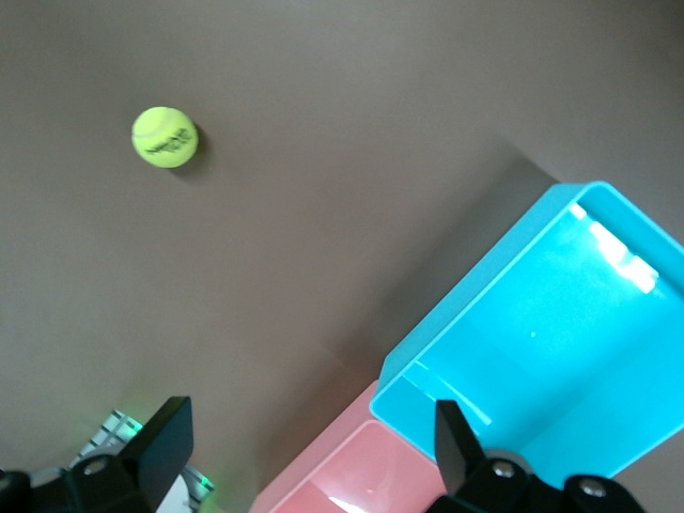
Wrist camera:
Since the yellow-green tennis ball won't move, the blue bin seen at x=554, y=344 must go to the left in the image to meet it.
Sliding the blue bin seen at x=554, y=344 over to the yellow-green tennis ball would move it in the image in this vertical direction: up.
